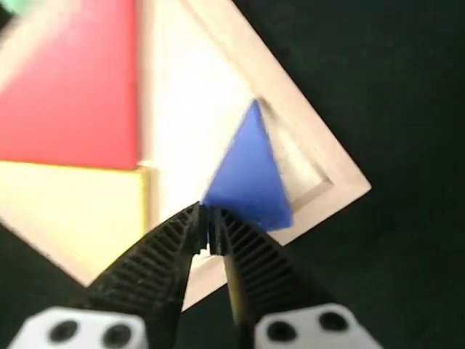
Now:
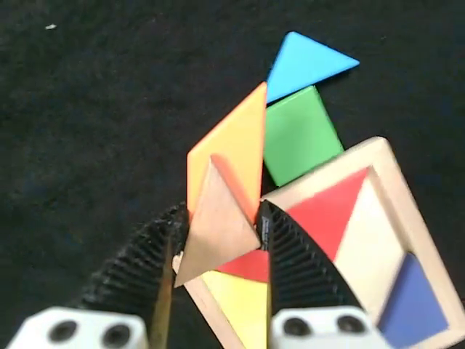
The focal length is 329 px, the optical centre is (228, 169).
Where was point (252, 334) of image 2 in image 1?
[105, 242]
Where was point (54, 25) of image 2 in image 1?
out of view
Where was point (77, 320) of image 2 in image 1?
on the gripper
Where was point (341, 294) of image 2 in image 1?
on the gripper
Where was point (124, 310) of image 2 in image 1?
on the gripper
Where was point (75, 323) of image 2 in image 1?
on the gripper
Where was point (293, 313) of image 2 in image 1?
on the gripper
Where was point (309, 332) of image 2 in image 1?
on the gripper
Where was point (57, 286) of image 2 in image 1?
out of view
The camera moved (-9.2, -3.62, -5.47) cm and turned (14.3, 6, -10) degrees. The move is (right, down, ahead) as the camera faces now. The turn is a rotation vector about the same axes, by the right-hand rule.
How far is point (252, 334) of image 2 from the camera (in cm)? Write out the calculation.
Same point in image 1: (105, 242)
Lens distortion: small
Without the rotation = (105, 242) rotated by (-14.3, -6, 10) degrees = (31, 311)
Parallax in x = 31 - 252 = -221 px
Pixels from centre = 31 - 228 = -197 px
Depth = (focal length × move right - pixels from centre × move ahead) / parallax = (329 × (-9.2) - (-197) × (-5.47)) / (-221) = (-3026.8 - 1077.59) / (-221) = -4104.39 / (-221) = 18.6 cm
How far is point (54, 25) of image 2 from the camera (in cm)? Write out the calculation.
Same point in image 1: out of view, so can't triangulate
Depth by eye ≈ 15.5 cm
